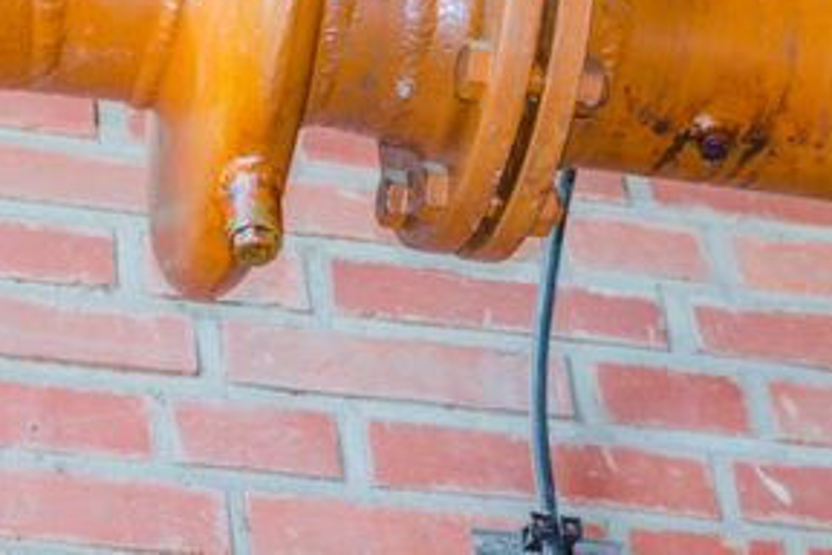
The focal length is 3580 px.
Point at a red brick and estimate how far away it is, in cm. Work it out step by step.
Position in the image: (515, 472)
Opposite edges: (371, 449), (712, 487)
Apparent span = sqrt((712 - 371)^2 + (487 - 449)^2) = 343 px
True span ≈ 23.7 cm
Depth = focal length * true span / apparent span = 3580 * 23.7 / 343 = 247.4 cm
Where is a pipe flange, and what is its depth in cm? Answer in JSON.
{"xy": [512, 15], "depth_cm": 160.3}
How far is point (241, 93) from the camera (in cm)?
155.2
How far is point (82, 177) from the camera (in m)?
2.504
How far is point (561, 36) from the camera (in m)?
1.610
